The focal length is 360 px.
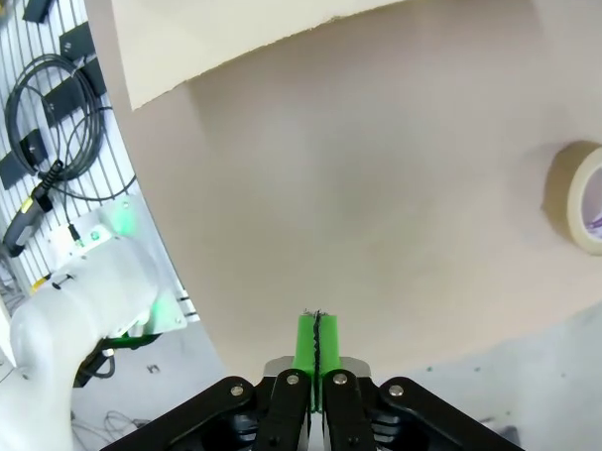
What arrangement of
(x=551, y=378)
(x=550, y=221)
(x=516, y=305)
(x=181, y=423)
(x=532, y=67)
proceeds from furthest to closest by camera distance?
1. (x=551, y=378)
2. (x=516, y=305)
3. (x=550, y=221)
4. (x=532, y=67)
5. (x=181, y=423)

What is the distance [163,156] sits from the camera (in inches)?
13.86

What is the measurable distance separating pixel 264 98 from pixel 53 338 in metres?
0.35

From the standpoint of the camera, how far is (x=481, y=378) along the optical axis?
1425 mm

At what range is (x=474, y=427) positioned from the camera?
75 millimetres

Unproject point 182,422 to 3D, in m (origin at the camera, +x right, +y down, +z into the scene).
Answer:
(-0.031, 0.052, 0.082)

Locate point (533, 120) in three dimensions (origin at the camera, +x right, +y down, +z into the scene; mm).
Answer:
(230, -106, 295)

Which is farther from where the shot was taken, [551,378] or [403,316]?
[551,378]

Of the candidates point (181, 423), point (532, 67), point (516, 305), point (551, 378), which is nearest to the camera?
point (181, 423)

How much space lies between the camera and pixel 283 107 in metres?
0.33

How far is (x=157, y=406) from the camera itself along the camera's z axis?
1644 millimetres

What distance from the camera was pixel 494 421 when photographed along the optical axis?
1505 mm

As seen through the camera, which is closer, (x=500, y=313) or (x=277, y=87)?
(x=277, y=87)

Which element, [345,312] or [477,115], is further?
[345,312]

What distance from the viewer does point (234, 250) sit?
37.2cm

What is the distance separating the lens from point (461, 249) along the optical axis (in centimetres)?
34.2

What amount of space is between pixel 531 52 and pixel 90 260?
0.60 m

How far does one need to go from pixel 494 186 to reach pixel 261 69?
0.828ft

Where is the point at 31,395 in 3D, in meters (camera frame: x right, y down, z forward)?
(-0.285, 0.177, 0.270)

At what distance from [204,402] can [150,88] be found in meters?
0.18

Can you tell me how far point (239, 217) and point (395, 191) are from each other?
0.513ft

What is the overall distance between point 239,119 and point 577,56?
36.3 centimetres

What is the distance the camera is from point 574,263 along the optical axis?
328 mm
